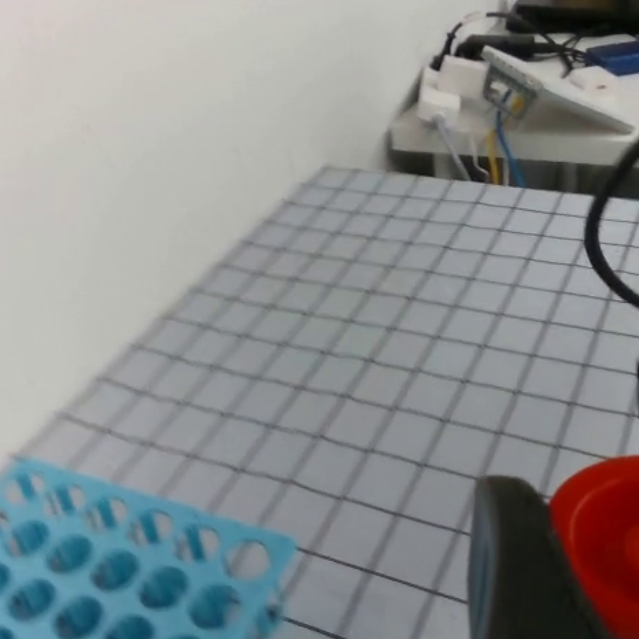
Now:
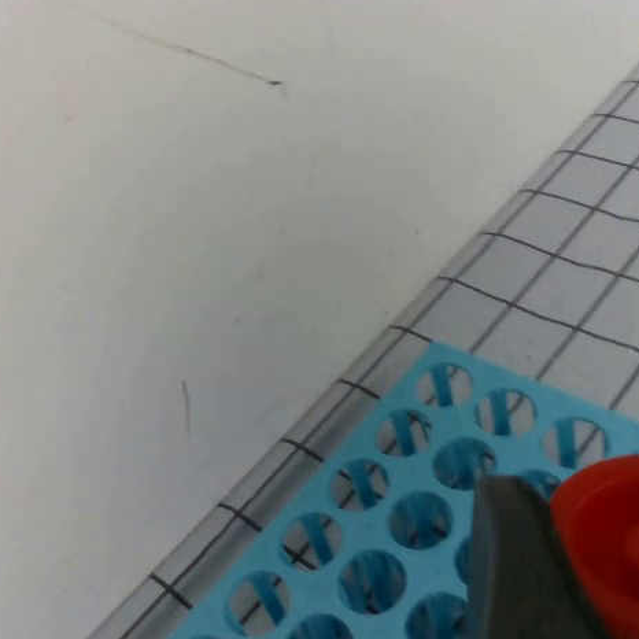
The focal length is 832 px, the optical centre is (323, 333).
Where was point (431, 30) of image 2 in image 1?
[26, 232]
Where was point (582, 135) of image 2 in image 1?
[179, 304]
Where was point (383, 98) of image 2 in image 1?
out of view
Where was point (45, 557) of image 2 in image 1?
out of view
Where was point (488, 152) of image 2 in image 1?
[92, 318]
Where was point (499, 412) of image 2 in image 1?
[61, 503]
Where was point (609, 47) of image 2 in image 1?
[194, 241]
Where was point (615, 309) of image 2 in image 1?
[180, 429]
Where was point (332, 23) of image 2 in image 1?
out of view
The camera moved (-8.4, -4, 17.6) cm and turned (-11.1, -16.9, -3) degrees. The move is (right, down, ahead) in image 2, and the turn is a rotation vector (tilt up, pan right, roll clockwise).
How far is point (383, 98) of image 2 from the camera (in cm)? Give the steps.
Same point in image 1: out of view, so can't triangulate
Estimated depth ≈ 44.6 cm
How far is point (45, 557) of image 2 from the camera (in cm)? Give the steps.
Same point in image 1: out of view, so can't triangulate
Estimated depth ≈ 38.9 cm
